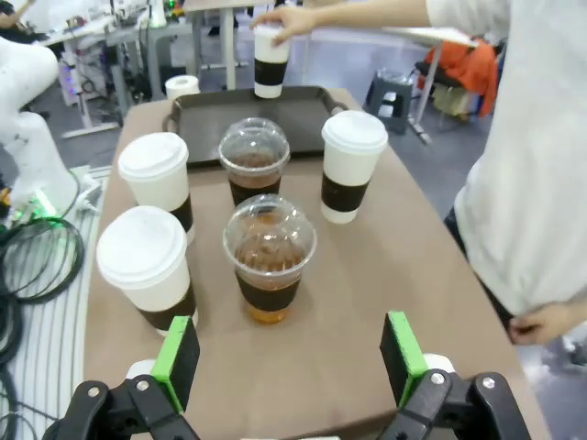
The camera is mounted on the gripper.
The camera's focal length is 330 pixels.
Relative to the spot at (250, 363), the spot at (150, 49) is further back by 146.6 centimeters.
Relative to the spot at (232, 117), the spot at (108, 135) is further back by 140.3 centimeters.
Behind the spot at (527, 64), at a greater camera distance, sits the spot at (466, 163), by 189.0 centimeters.
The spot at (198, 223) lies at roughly 51.8 centimeters from the camera.
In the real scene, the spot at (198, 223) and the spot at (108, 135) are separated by 213.9 centimeters, point to point.
